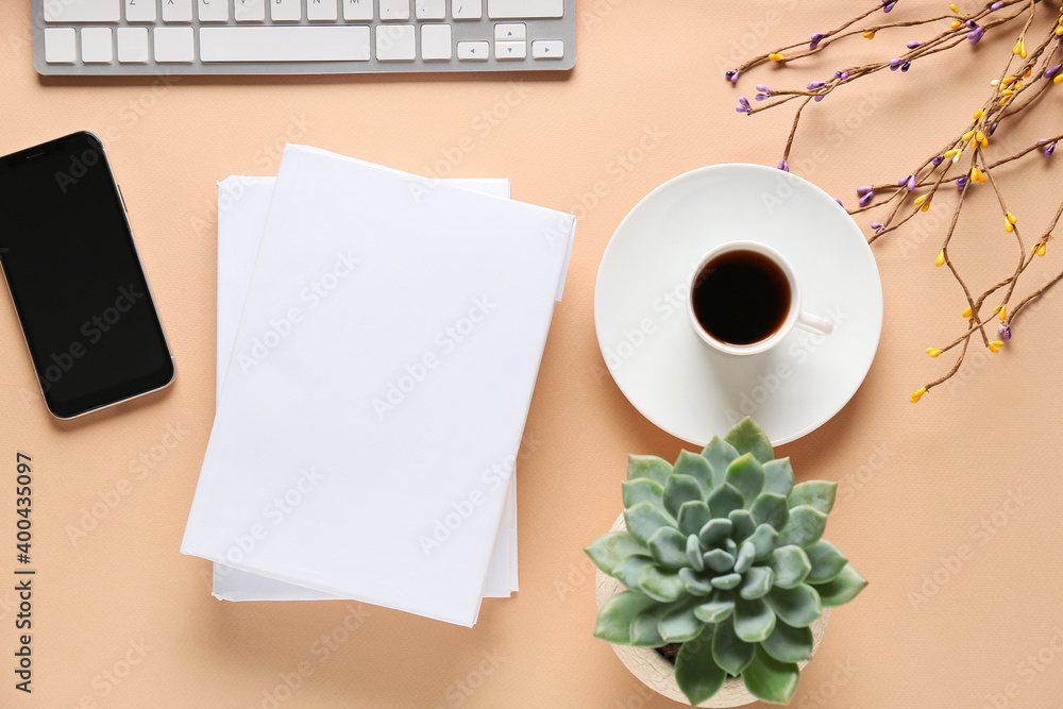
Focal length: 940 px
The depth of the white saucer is 48.8 cm.
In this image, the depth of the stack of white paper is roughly 47.2 cm.
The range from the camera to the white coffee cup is 45.2 cm.
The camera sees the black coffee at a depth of 47.2 cm.
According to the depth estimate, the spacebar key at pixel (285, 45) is 50.3 cm from the camera.
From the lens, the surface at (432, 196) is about 47.1 cm away.
